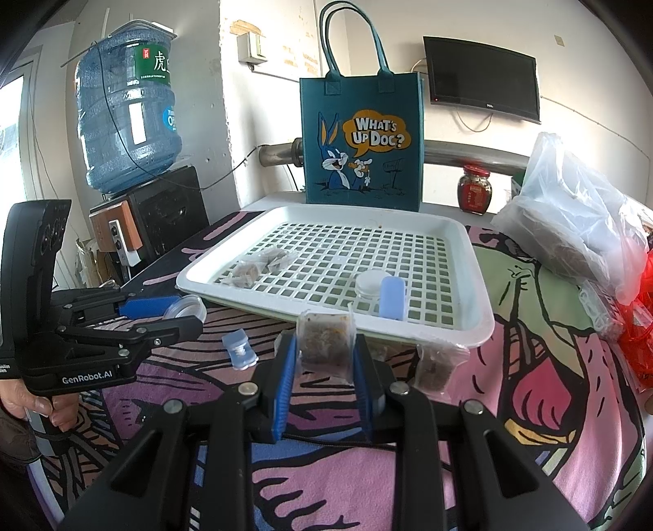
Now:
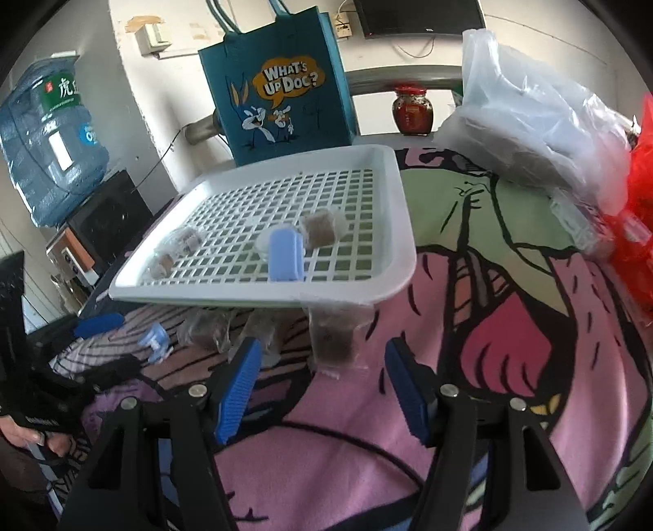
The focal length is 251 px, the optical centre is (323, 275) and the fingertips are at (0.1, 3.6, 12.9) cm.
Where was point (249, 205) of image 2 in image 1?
[333, 244]
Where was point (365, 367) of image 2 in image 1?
[449, 398]
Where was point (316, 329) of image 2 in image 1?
[426, 362]
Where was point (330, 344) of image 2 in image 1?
[433, 376]
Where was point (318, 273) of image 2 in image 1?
[412, 320]
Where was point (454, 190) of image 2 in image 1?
[507, 271]
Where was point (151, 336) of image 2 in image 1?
[245, 341]
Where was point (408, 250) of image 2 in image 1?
[488, 314]
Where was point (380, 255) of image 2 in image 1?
[459, 315]
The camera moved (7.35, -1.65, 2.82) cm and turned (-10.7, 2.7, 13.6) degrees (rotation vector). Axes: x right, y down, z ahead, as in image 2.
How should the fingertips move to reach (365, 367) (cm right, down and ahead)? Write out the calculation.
In image 1: (449, 398)
Lens distortion: too large to triangulate
Estimated depth: about 13.8 cm
Right of the camera: about 2.5 cm
Down from the camera: about 5.3 cm
Offset = (right, down, depth) - fingertips = (2.5, 5.3, 13.8) - (0.1, 3.6, 12.9) = (2.4, 1.7, 0.9) cm
Would closing now pinch that exact spot? no
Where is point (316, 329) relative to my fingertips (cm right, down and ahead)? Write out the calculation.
In image 1: (426, 362)
Lens distortion: too large to triangulate
Estimated depth: about 13.3 cm
Right of the camera = (x - centre x) * depth / focal length = (316 - 323) * 13.3 / 251 = -0.4 cm
Down from the camera = (y - centre y) * depth / focal length = (329 - 275) * 13.3 / 251 = 2.9 cm
Offset = (right, down, depth) - fingertips = (-0.4, 2.9, 13.3) - (0.1, 3.6, 12.9) = (-0.5, -0.7, 0.4) cm
Would closing now pinch that exact spot? maybe
